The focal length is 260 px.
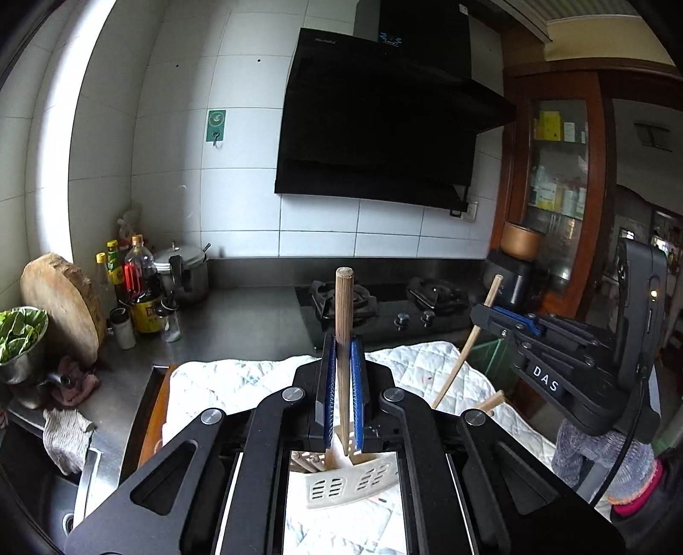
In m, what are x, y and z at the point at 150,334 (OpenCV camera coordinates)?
(-0.575, 0.175, 0.612)

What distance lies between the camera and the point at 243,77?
753 mm

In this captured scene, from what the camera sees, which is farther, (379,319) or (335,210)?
(335,210)

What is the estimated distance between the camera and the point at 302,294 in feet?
3.330

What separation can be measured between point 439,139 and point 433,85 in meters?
0.289

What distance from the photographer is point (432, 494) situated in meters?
0.042

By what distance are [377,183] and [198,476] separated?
3.476ft

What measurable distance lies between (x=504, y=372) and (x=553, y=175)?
3.365 ft

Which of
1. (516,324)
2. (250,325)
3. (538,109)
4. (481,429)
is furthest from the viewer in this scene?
(538,109)

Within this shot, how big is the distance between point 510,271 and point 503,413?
0.726 m

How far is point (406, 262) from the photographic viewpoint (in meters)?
1.220

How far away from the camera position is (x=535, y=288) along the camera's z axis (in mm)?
959

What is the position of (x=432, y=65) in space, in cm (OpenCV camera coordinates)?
(28.3, -68.1, 61.2)

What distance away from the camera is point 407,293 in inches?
43.94

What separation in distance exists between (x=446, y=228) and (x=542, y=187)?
613mm

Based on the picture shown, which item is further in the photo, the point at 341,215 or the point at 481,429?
the point at 341,215

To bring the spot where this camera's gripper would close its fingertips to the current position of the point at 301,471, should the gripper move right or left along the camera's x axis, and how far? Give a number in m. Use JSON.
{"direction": "left", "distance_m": 0.045}

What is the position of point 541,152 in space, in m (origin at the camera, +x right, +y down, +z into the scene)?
(1.059, -0.665, 1.008)

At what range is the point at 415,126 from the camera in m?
0.926

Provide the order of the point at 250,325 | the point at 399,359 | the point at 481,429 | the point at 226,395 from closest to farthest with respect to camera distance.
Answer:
the point at 481,429 < the point at 226,395 < the point at 399,359 < the point at 250,325

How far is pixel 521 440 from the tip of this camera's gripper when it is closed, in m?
0.527

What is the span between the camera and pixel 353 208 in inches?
42.59

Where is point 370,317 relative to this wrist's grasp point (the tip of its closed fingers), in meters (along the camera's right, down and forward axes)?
(0.089, 0.108, 0.767)

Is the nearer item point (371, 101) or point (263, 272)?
point (371, 101)

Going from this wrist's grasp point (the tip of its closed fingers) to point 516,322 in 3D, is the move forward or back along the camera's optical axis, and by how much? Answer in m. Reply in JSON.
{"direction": "forward", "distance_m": 0.036}

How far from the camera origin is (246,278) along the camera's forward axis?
101.3 cm

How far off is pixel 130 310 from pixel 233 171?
62.2cm
